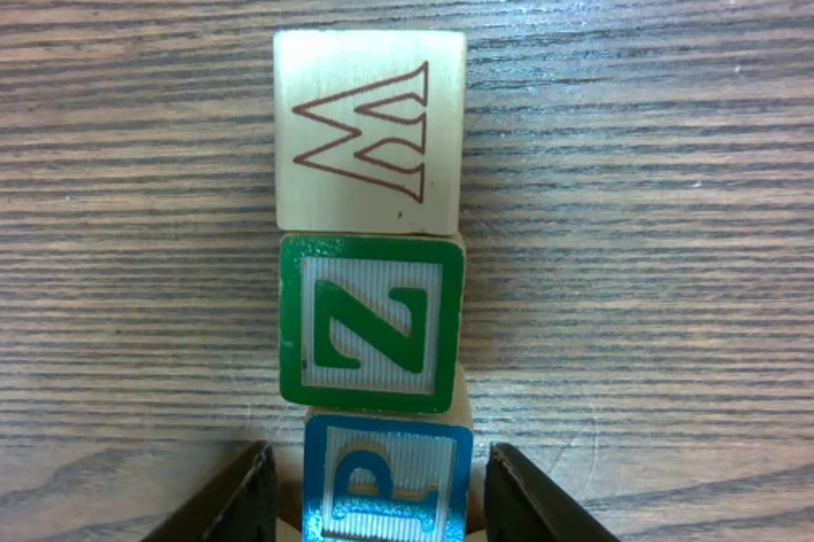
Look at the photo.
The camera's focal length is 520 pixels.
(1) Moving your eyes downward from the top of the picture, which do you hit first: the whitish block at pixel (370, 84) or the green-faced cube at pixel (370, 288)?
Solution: The whitish block.
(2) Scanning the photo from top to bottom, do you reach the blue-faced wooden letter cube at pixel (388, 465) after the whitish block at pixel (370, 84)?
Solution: Yes.
